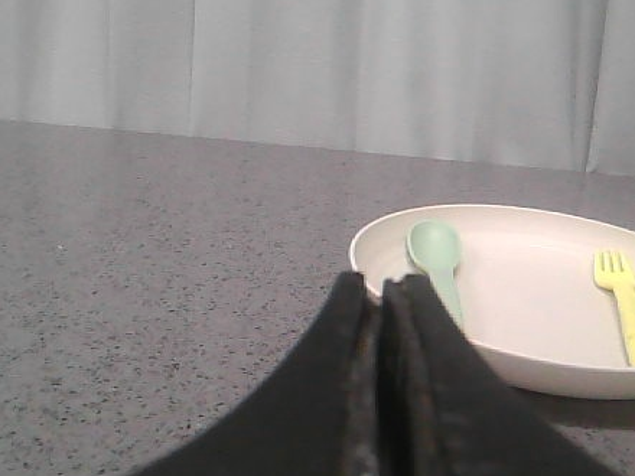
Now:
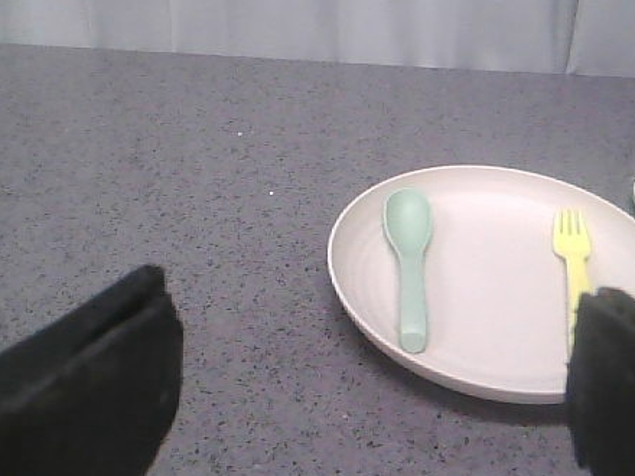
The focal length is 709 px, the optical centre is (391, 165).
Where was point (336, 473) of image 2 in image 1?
hidden
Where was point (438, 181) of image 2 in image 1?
[465, 219]
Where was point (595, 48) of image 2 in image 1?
[614, 148]
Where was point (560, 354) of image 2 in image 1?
[619, 362]
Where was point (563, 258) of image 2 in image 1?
[609, 290]
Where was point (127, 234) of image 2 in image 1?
[126, 251]
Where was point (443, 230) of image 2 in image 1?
[473, 264]
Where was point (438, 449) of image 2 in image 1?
hidden
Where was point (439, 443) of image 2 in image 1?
hidden
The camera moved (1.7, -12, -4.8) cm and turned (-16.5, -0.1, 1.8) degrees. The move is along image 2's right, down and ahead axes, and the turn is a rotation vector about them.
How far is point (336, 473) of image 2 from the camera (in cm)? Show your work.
Same point in image 1: hidden, so can't triangulate
Depth ≈ 34.9 cm
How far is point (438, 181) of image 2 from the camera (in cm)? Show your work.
Same point in image 1: (465, 219)
Lens distortion: small
Without the rotation = (465, 219) rotated by (16.5, 0.1, -1.8) degrees = (466, 10)
Shift in y = 10 - 181 = -171 px
Pixels from centre = 10 - 165 = -155 px
Depth = (focal length × move down - pixels from centre × move ahead) / shift = (709 × (-12) - (-155) × (-4.8)) / (-171) = (-8508 - 744) / (-171) = -9252 / (-171) = 54.1 cm
